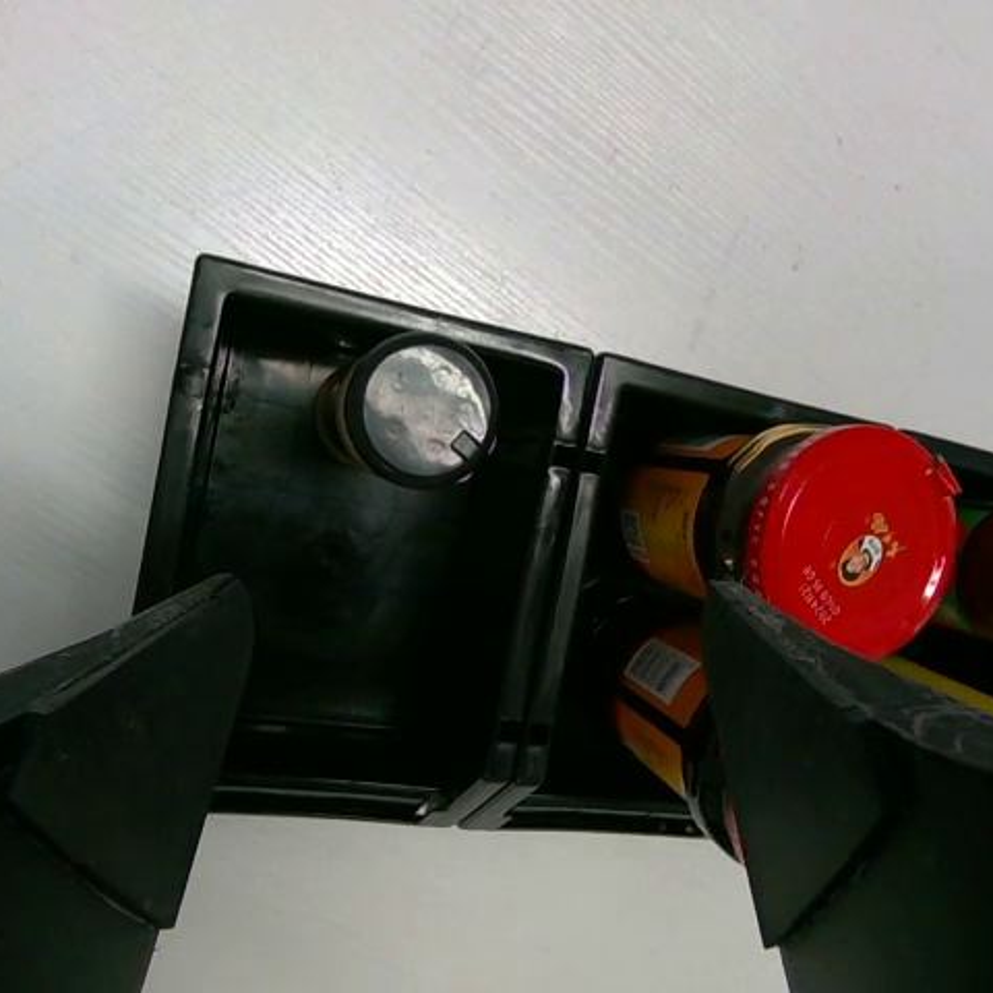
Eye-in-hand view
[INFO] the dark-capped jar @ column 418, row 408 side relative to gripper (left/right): left
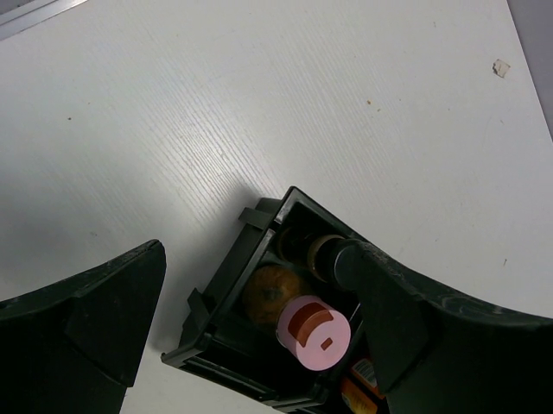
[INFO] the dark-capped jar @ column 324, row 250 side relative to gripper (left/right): right
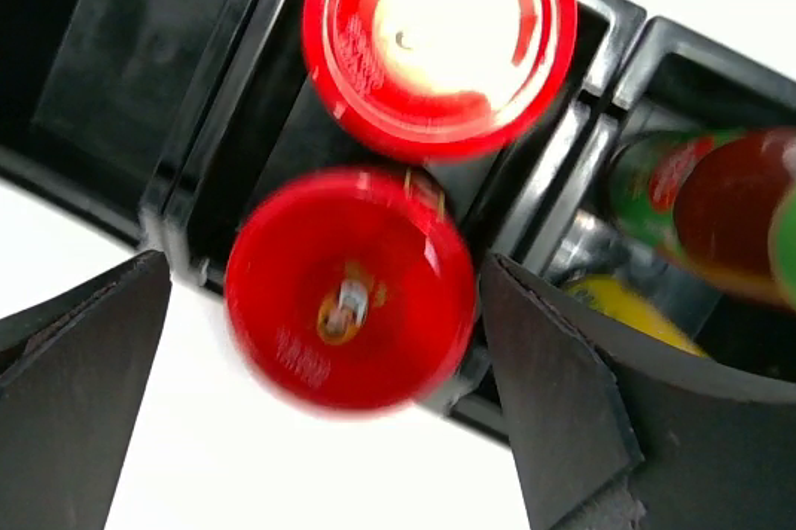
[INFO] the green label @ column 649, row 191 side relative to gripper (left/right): right
